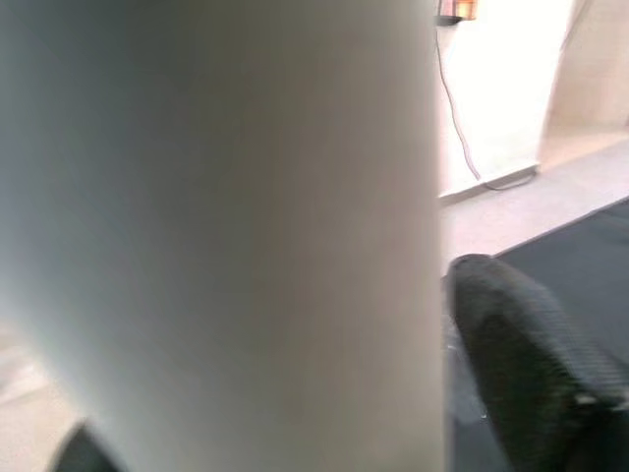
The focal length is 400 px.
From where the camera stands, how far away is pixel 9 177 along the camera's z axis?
45 millimetres

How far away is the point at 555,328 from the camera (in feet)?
0.185

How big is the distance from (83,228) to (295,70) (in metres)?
0.030

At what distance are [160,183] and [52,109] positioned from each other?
0.014 m

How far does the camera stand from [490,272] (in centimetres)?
6.8

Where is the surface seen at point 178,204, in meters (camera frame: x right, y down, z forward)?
(-0.015, -0.003, 0.045)

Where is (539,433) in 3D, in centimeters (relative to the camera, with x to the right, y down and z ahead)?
(3.5, 3.1, 6.1)

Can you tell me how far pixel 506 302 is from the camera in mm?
62

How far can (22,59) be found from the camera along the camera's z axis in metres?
0.045

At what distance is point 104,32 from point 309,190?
0.027 meters

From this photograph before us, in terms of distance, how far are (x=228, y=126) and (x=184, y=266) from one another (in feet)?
0.057

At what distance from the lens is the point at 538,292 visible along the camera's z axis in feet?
0.203

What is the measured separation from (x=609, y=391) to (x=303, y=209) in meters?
0.048

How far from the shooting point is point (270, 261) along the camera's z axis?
0.048 m

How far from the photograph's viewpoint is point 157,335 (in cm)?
5.0

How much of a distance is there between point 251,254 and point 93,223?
1.8 centimetres

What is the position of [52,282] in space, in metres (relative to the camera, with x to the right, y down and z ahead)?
(-0.033, 0.006, 0.049)

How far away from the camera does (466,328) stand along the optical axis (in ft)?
0.224
